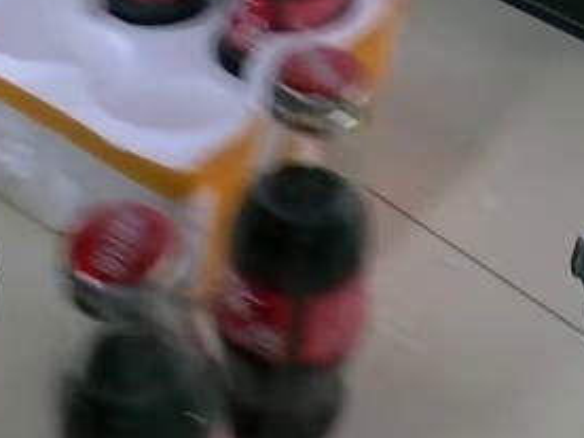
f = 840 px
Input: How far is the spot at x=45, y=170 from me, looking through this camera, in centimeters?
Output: 34.1 cm
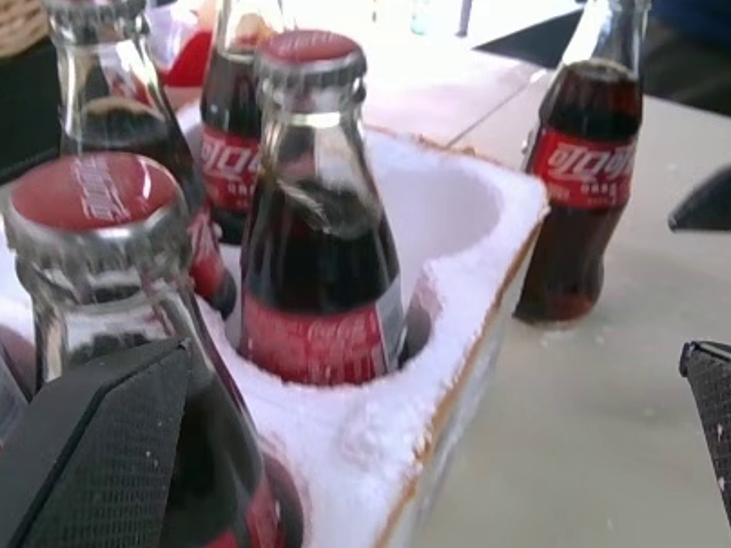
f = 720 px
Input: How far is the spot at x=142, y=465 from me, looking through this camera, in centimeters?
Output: 8.3 cm
